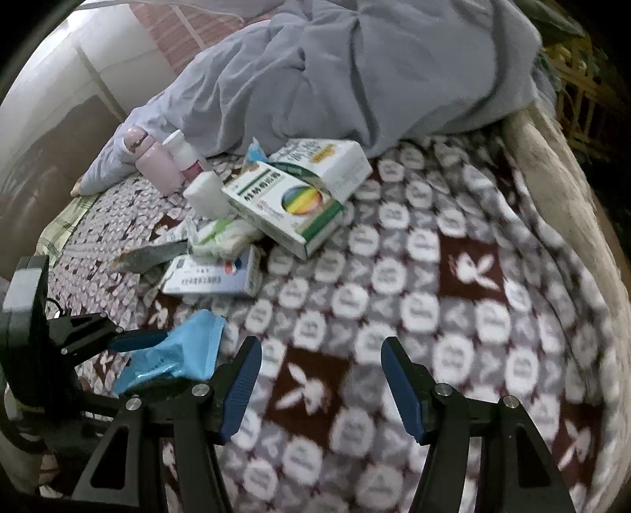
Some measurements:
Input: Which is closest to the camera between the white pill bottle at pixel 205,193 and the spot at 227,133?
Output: the white pill bottle at pixel 205,193
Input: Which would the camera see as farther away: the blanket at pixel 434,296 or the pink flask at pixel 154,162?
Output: the pink flask
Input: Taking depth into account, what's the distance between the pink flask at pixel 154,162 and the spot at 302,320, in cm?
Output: 41.3 centimetres
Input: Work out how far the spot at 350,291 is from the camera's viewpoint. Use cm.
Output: 17.3 centimetres
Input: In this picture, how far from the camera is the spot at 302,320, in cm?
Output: 17.5 centimetres
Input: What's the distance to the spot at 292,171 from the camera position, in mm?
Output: 208 millimetres
